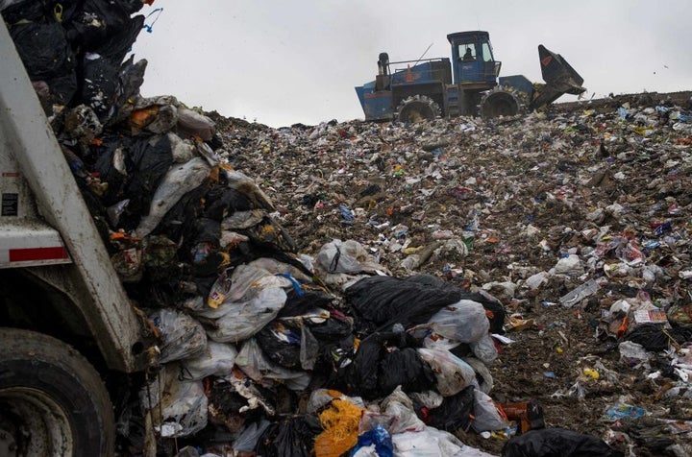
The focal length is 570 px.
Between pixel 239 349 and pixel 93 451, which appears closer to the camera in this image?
pixel 93 451

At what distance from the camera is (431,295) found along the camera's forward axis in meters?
3.85

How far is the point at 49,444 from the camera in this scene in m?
2.25

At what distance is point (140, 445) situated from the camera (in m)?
2.77

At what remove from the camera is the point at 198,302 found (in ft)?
10.2

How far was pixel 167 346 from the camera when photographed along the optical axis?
2.88m

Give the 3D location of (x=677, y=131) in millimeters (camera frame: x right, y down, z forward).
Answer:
(6207, -1829, 10648)

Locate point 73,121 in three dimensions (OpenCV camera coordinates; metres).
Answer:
(-1.31, -0.52, 2.73)

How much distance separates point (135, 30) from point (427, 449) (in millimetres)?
2770

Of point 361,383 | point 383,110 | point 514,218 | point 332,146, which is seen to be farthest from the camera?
point 383,110

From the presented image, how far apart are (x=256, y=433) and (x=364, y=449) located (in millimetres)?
637

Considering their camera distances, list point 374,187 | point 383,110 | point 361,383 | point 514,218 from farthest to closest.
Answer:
point 383,110 > point 374,187 > point 514,218 > point 361,383

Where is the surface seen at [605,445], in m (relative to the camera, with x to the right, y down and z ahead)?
(1.22, 1.02, 2.66)

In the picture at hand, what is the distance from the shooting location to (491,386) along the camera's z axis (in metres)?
3.76

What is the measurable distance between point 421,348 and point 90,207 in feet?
6.77

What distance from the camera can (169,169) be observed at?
3.00 m

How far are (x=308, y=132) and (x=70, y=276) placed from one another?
14.4m

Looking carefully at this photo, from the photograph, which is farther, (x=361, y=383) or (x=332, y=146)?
(x=332, y=146)

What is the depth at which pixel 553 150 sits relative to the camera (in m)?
11.1

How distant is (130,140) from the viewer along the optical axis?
3.00 metres

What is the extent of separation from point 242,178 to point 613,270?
4197mm

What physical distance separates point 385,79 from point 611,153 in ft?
28.1

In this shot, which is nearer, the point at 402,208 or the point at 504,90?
the point at 402,208
